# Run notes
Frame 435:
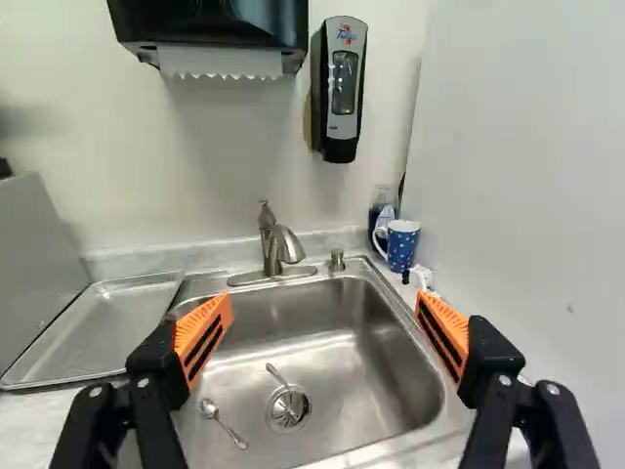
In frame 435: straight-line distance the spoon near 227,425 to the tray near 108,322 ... 357 mm.
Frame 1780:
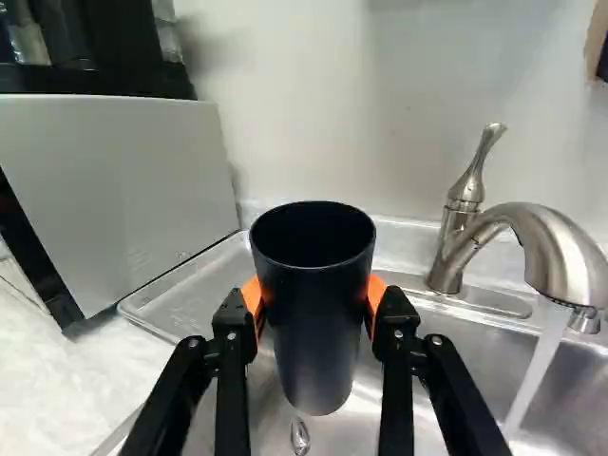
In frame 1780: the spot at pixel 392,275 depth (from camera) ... 440 mm.
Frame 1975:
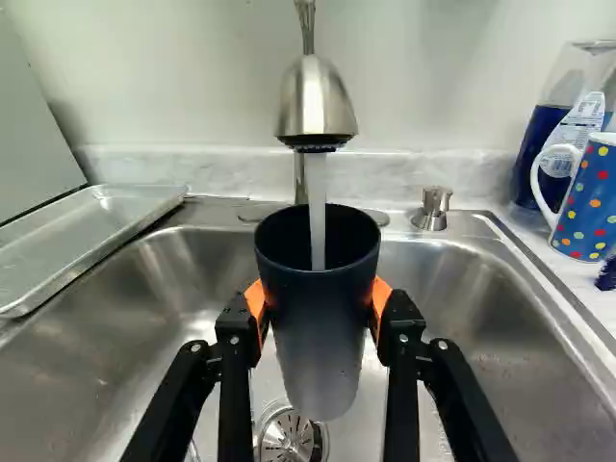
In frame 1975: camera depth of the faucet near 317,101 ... 119 mm.
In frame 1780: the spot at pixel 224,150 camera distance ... 507 mm.
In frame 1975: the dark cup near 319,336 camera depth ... 121 mm.
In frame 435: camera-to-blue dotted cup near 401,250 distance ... 655 mm.
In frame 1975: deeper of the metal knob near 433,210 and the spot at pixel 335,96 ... The metal knob near 433,210.
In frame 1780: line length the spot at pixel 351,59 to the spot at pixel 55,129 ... 446 mm.
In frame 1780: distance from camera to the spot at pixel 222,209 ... 536 mm.
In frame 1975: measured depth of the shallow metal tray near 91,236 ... 359 mm.
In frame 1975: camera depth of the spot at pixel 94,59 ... 394 mm.
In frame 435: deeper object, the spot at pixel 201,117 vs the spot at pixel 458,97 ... The spot at pixel 201,117.
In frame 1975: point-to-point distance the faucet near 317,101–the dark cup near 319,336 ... 123 mm.
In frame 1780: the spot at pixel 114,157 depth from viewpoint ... 322 mm.
